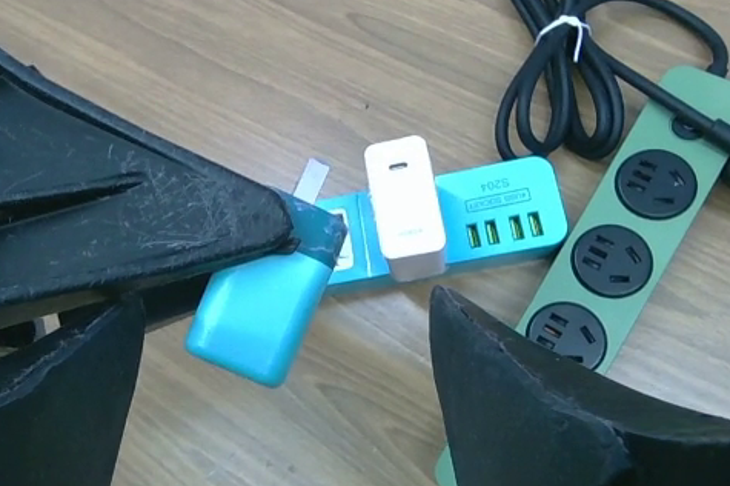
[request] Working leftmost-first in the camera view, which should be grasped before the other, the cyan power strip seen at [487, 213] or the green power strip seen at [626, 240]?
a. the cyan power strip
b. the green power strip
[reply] a.
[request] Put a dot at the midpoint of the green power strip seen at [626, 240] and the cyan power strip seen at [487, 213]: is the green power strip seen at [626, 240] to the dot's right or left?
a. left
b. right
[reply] b.
